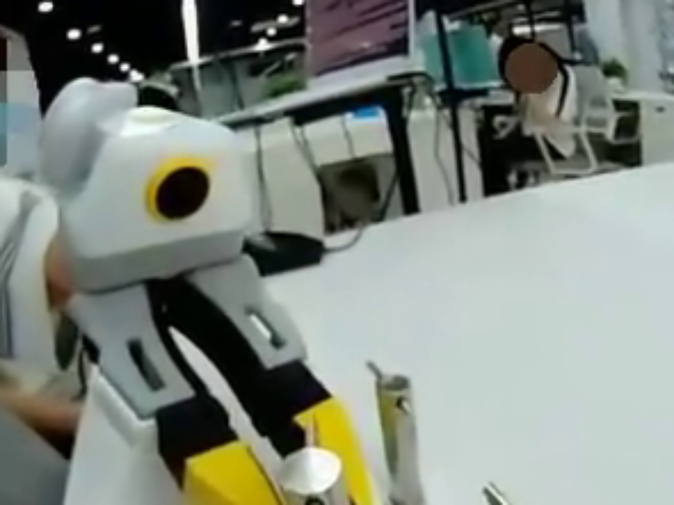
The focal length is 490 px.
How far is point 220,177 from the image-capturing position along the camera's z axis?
0.584 feet

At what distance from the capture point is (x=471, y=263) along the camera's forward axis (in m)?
0.43

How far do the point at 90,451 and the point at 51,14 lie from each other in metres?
5.30

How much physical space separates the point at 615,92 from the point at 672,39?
215.3cm

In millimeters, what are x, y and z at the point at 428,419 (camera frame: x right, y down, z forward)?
(48, 85, 237)

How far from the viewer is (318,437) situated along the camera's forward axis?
0.16 metres

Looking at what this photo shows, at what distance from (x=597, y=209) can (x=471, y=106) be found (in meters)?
1.68

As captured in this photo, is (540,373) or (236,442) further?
(540,373)

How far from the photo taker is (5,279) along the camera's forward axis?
0.22m

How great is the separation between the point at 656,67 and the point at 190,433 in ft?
20.32

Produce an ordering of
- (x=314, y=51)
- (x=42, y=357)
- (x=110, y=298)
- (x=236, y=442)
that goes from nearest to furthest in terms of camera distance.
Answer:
1. (x=236, y=442)
2. (x=110, y=298)
3. (x=42, y=357)
4. (x=314, y=51)

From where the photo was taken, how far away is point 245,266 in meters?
0.21

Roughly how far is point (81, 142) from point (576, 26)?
6412 mm

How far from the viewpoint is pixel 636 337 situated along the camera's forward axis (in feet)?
0.89

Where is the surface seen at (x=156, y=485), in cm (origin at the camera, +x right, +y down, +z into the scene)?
(-9.3, 11.8, 21.6)

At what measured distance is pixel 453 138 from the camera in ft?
6.37

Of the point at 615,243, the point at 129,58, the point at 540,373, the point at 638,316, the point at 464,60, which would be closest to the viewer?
the point at 540,373

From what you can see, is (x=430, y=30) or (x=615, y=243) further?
(x=430, y=30)

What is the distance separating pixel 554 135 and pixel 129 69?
4617 millimetres

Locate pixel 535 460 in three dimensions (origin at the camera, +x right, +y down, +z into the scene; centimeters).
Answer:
(9.3, 9.2, 19.4)

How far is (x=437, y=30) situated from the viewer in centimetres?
180.3

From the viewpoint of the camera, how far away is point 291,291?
1.427 ft

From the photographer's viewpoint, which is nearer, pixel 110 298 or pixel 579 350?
pixel 110 298
